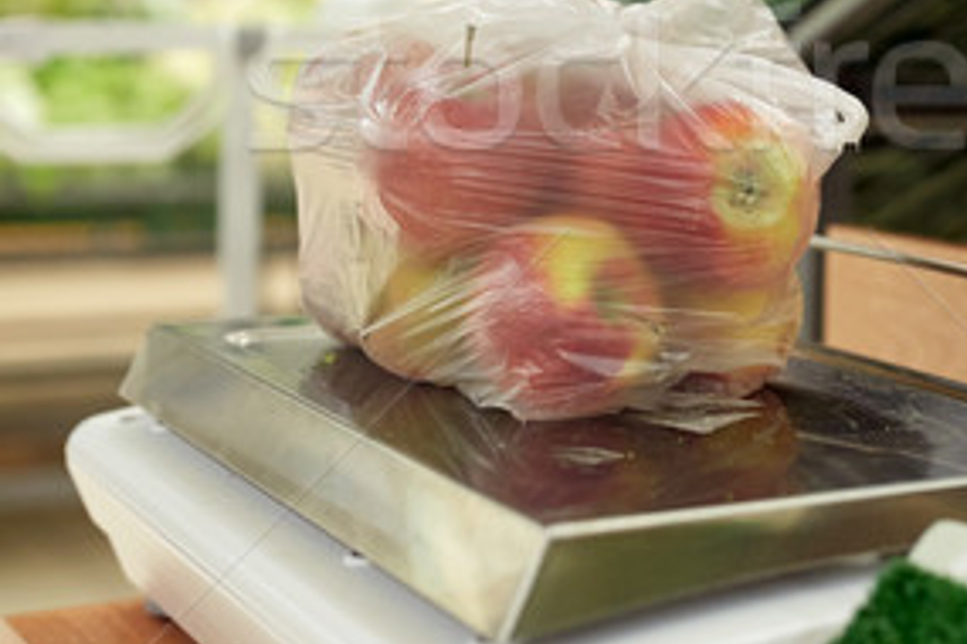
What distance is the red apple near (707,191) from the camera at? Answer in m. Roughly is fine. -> 1.02
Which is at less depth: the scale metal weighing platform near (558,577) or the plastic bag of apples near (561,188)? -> scale metal weighing platform
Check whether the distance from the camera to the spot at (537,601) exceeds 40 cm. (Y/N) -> Y
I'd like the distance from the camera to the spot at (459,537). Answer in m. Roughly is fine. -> 0.90
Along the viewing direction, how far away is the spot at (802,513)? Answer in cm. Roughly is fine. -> 92
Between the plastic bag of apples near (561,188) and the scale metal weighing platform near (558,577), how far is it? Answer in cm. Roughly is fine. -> 18
